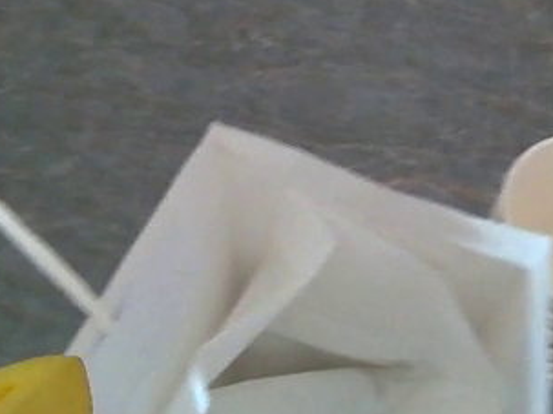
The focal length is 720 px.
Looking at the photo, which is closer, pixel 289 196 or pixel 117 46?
pixel 289 196

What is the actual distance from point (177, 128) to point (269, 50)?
10.4cm

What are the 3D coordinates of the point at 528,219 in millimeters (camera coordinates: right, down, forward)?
(109, 6, 303)

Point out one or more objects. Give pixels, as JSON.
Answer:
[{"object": "paper bag", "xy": [345, 380]}]

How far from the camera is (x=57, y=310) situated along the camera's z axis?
0.489m

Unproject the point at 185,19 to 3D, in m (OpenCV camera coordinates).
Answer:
(-0.078, -0.161, 0.605)

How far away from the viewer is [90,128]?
55.5 centimetres

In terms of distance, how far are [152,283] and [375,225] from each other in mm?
73

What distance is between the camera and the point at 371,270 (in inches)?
9.74

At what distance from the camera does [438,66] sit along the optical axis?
1.901 feet

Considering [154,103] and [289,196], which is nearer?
[289,196]

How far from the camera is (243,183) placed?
0.788 feet

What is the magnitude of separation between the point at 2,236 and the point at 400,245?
1.186ft

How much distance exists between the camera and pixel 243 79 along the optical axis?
575 millimetres

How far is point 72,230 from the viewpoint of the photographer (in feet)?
1.691

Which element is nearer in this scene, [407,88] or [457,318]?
[457,318]

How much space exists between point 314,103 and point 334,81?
28 millimetres

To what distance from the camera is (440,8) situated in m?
0.609
